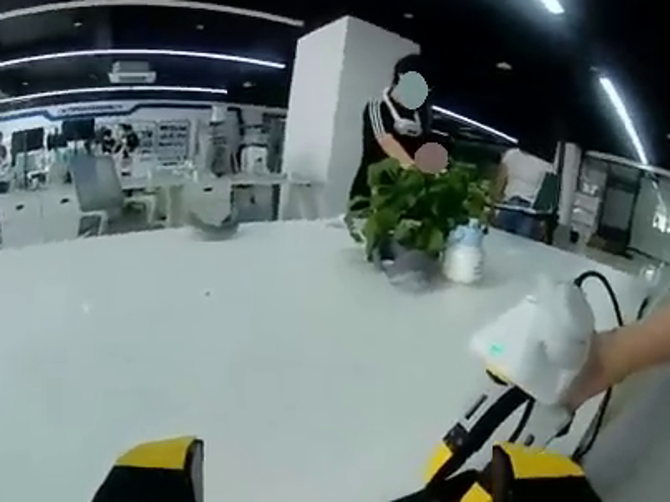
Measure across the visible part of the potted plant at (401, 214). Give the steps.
Real span ≈ 36.3 cm
Endpoints: (347, 212), (483, 218)
Span in pixels = √((483 − 347)² + (218 − 212)²) = 136 px
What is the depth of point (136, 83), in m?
4.20
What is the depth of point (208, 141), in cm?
318.0
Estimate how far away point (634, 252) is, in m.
4.14
